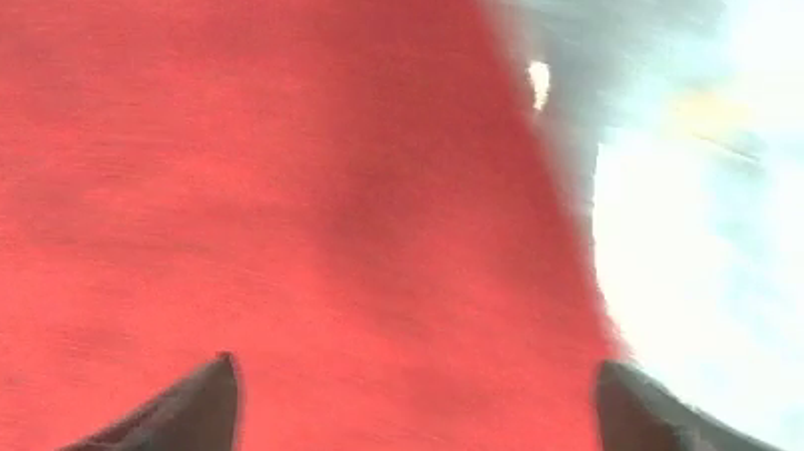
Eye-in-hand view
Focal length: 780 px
the red fabric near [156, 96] side relative to gripper (left/right): left
TCP to the red fabric along tool axis: 7 cm
